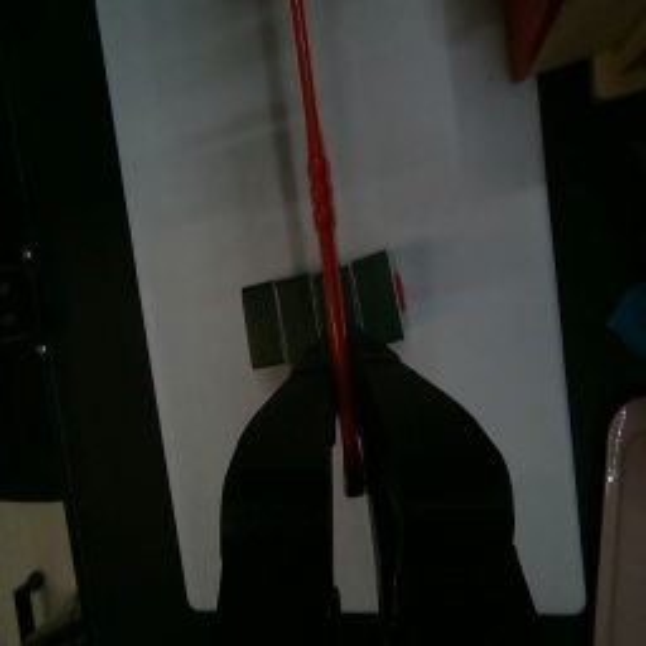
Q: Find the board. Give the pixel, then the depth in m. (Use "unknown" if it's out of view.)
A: column 203, row 152, 0.263 m
